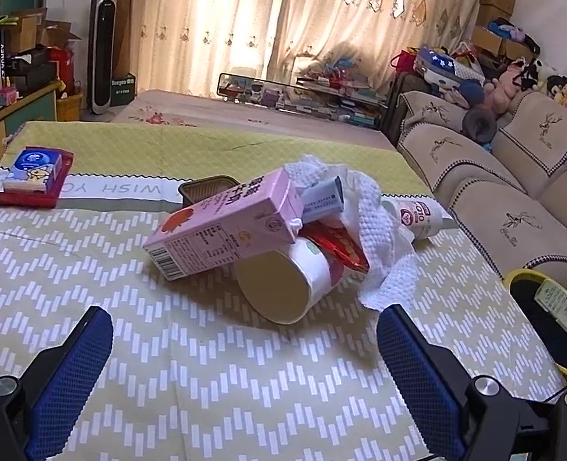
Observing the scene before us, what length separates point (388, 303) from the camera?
24.6cm

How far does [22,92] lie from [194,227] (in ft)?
6.196

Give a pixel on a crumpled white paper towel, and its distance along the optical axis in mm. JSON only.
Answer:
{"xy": [372, 223], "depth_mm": 255}

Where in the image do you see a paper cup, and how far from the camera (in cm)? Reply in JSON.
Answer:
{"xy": [284, 285], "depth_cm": 25.6}

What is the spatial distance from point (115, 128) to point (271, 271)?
1.071ft

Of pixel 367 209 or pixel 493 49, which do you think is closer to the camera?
pixel 367 209

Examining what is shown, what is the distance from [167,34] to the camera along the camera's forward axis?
7.780 ft

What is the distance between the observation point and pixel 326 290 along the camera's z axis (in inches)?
10.56

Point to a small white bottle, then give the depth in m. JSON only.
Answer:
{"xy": [418, 215], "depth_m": 0.393}

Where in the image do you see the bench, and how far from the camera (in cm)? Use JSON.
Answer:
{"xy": [150, 393], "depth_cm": 20.2}

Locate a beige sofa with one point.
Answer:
(535, 194)

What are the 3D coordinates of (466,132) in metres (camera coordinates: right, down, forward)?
(1.176, -0.601, 2.007)

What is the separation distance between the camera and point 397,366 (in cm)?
9.9

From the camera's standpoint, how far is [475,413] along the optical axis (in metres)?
0.067

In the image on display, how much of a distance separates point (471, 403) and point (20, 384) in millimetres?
105

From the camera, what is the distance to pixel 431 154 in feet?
5.832

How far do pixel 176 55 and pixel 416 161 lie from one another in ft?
6.378

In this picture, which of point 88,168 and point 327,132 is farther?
point 327,132

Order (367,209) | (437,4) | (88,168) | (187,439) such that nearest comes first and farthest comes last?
(187,439)
(367,209)
(88,168)
(437,4)

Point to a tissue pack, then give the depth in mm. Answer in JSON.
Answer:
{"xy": [34, 177], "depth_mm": 302}

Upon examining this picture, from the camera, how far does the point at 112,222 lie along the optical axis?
0.323 m

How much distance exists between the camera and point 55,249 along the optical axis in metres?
0.273

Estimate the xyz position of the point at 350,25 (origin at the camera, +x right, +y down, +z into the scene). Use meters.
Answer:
(0.572, -1.596, 2.478)
